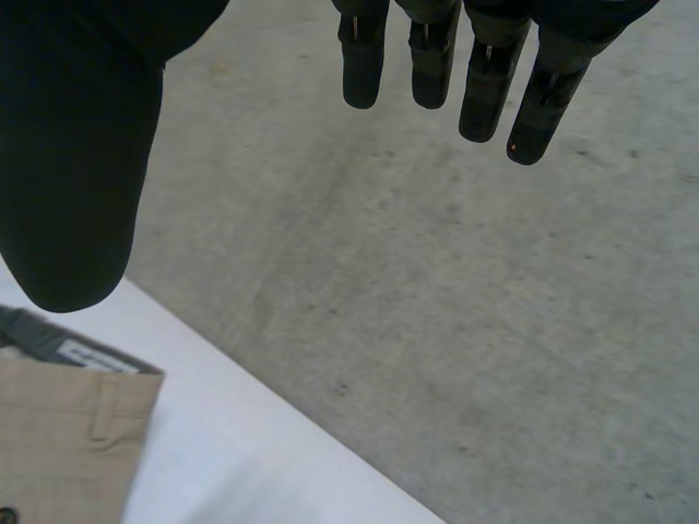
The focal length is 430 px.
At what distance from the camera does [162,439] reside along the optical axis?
494mm

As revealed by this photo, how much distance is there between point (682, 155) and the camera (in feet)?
1.895

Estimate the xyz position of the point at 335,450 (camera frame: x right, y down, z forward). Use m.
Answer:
(-0.015, 0.295, 0.659)

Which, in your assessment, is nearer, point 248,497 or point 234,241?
point 248,497

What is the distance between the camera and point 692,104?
57.4cm

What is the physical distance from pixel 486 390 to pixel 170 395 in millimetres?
446

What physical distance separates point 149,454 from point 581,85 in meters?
0.729

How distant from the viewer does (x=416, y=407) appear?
0.662 m

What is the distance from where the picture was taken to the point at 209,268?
2.428ft

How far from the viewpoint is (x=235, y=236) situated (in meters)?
0.728

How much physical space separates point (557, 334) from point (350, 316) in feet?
1.003

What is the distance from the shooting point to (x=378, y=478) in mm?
650

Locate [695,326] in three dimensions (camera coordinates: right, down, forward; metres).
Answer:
(0.473, 0.093, 0.576)

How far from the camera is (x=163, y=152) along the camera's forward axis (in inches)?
29.89

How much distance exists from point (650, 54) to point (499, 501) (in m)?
0.672

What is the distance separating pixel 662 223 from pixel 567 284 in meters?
0.148

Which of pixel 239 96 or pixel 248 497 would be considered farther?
pixel 239 96

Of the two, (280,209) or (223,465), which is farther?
(280,209)

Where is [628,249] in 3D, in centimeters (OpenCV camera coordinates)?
(39.3, -1.3, 59.3)

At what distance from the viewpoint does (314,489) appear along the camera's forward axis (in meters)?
0.559

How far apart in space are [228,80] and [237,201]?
208 mm
